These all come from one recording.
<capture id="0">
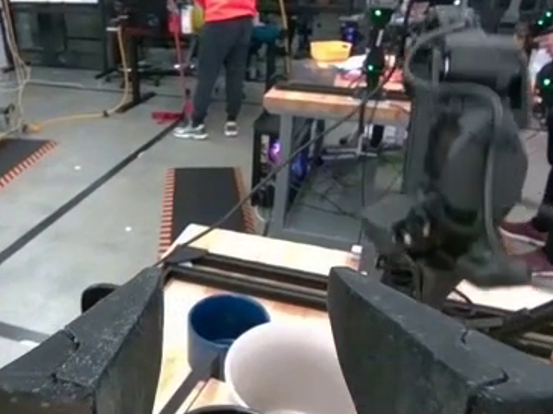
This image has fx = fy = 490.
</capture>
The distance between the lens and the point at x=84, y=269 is 2.44 m.
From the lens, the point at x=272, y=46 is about 4.79 m away.
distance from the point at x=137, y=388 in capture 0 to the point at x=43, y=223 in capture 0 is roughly 3.09 m
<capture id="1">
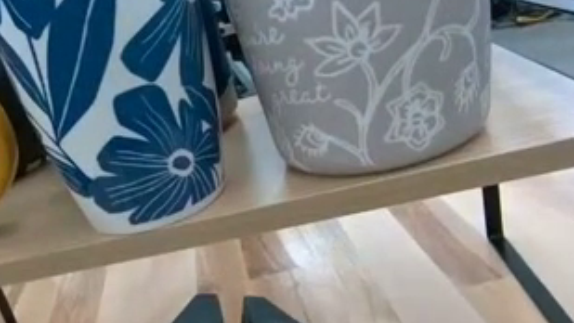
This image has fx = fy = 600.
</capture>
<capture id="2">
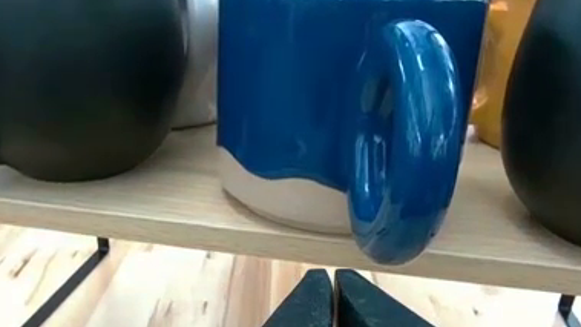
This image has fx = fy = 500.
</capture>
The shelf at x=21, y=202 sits 0.21 m from the camera.
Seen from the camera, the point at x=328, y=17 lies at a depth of 0.15 m.
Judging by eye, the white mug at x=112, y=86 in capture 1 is 0.22 m from the camera.
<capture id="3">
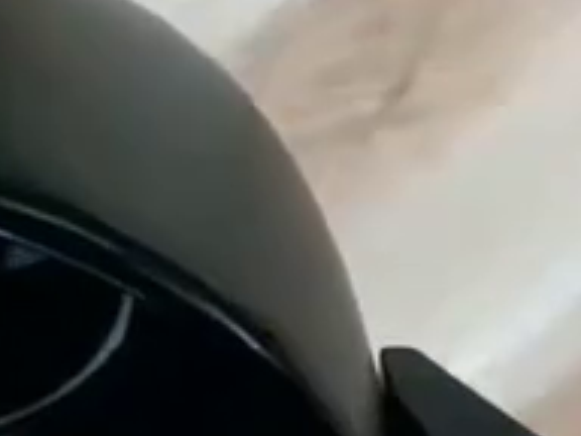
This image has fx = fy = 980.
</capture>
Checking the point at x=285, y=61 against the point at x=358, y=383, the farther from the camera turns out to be the point at x=285, y=61.
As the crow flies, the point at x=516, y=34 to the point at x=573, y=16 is 0.01 m.
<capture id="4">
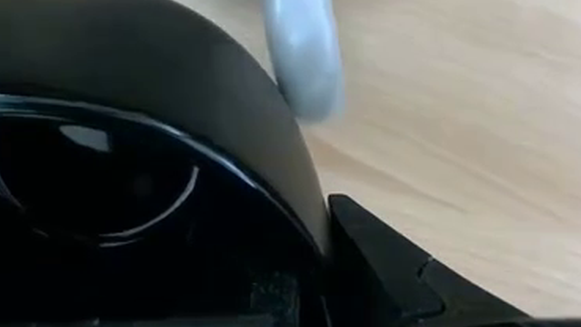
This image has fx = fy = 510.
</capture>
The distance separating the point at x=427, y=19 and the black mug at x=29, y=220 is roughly 0.17 m.
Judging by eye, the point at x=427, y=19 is 0.21 m from the camera.
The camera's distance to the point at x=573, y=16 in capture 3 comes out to 0.20 m.
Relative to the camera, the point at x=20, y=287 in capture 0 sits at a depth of 2.26 m.
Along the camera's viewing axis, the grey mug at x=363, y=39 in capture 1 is 0.22 m out.
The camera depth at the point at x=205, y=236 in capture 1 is 0.25 m.
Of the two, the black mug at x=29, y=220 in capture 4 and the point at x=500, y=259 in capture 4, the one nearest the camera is the black mug at x=29, y=220 in capture 4.
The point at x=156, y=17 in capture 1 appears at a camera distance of 0.22 m.
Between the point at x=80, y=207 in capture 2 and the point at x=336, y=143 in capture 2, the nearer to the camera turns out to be the point at x=336, y=143 in capture 2.
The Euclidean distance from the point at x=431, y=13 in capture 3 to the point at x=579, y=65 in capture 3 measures 0.03 m.
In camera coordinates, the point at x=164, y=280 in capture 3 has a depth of 0.07 m.
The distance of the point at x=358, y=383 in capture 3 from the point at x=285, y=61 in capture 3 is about 0.13 m.
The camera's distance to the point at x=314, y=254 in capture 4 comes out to 0.08 m.
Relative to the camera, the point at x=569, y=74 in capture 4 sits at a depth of 0.21 m.
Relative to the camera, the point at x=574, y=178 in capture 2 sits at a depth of 0.17 m.
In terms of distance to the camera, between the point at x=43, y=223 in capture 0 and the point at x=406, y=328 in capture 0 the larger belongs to the point at x=43, y=223 in capture 0.
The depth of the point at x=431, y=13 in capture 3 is 0.20 m.
